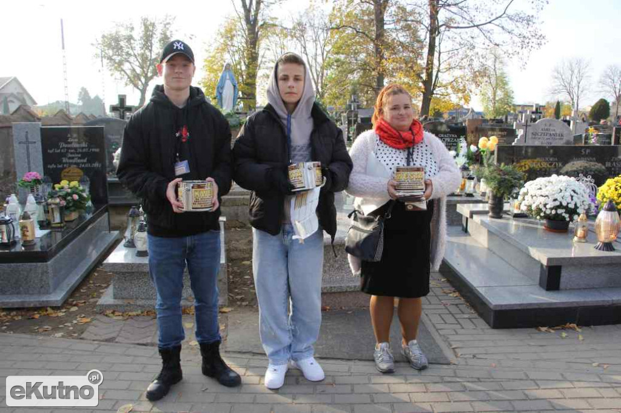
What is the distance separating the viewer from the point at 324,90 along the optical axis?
3053cm

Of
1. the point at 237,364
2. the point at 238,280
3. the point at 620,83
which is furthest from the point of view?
the point at 620,83

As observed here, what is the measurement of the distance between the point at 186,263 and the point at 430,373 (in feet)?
5.89

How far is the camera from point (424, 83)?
19.4 m

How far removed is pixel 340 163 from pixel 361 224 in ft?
1.48

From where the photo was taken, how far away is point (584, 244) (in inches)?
177

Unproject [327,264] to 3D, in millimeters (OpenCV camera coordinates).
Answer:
(163, 547, 4363)

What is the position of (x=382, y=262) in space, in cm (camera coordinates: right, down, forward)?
(47, 37, 302)

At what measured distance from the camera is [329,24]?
75.0ft

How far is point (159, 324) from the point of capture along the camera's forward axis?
282 cm

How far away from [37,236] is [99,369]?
2306 mm

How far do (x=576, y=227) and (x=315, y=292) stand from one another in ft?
10.6

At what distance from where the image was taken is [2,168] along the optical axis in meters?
8.48

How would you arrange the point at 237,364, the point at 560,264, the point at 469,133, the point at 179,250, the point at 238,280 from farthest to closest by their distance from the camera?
1. the point at 469,133
2. the point at 238,280
3. the point at 560,264
4. the point at 237,364
5. the point at 179,250

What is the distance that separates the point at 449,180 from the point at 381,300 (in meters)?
0.91

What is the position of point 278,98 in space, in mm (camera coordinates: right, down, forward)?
(-190, -645, 2756)

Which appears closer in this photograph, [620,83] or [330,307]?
[330,307]

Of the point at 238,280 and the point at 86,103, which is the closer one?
the point at 238,280

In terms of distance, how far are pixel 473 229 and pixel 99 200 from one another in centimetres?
518

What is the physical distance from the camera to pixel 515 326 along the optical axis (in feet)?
13.0

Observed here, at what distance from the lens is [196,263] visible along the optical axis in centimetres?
281

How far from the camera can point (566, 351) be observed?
138 inches

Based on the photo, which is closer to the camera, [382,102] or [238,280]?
[382,102]
